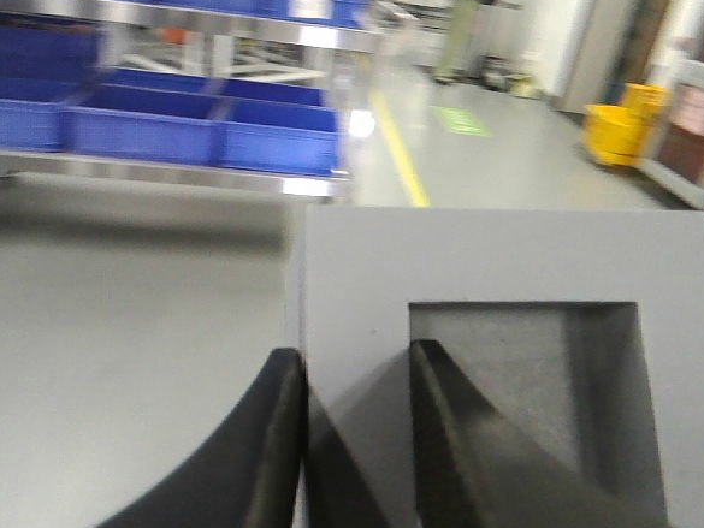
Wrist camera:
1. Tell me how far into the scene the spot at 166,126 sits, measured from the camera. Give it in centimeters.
191.5 cm
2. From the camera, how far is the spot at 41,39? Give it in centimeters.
205.7 cm
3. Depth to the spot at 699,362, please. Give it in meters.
0.125 m
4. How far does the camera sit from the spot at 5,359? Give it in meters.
1.613 m
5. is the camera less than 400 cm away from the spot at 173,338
yes
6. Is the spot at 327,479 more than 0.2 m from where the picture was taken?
no
